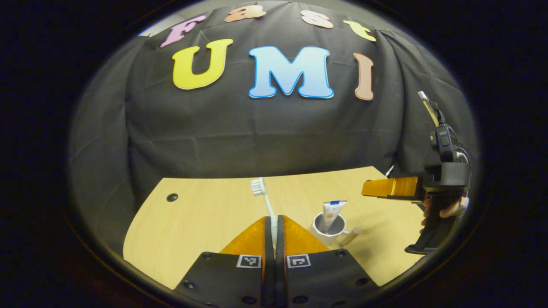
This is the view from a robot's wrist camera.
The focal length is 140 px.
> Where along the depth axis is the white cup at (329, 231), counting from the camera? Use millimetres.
310 mm
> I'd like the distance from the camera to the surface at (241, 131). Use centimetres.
64.8 cm
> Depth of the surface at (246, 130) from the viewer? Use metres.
0.650 m
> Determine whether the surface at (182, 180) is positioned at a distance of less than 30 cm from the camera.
No
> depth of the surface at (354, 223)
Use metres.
0.357 m
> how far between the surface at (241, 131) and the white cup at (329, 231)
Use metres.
0.593 m
